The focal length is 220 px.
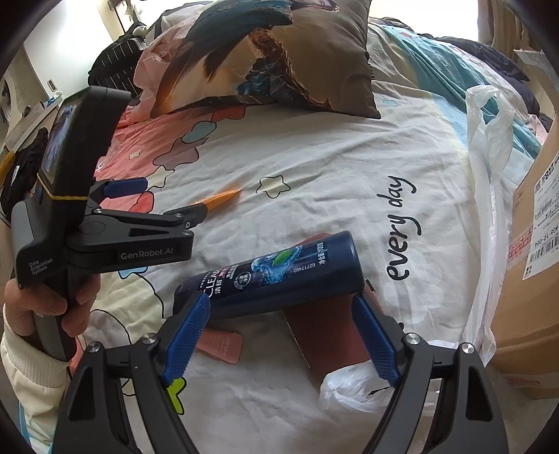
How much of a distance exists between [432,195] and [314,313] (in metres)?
0.17

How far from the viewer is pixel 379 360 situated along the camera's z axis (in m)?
0.07

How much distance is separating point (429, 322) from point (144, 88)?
0.71 metres

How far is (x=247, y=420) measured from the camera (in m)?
0.11

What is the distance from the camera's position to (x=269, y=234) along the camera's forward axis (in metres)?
0.18

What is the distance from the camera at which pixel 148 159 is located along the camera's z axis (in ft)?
0.97

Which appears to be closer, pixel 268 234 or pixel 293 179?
pixel 268 234

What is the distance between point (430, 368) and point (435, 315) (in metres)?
0.10

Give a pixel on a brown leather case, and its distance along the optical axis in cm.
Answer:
(332, 342), 12.7 cm

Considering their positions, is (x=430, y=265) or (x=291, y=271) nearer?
(x=291, y=271)

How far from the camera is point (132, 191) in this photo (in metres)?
0.19

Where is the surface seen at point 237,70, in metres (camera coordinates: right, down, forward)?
(-0.061, -0.242, 0.234)

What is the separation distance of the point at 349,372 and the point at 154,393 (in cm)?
10.4

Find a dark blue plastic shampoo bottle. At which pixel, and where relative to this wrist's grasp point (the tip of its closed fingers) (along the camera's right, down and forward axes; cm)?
(280, 276), offset (-0.1, -1.6, -1.2)

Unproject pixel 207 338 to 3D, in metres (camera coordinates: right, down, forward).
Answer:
(-0.057, 0.078, 0.148)

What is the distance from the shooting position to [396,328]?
77 mm

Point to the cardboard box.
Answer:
(524, 279)

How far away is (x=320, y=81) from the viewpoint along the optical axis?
229 millimetres

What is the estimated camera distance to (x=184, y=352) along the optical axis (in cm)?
7.6

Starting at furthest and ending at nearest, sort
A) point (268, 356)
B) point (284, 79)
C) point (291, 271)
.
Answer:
point (284, 79), point (268, 356), point (291, 271)
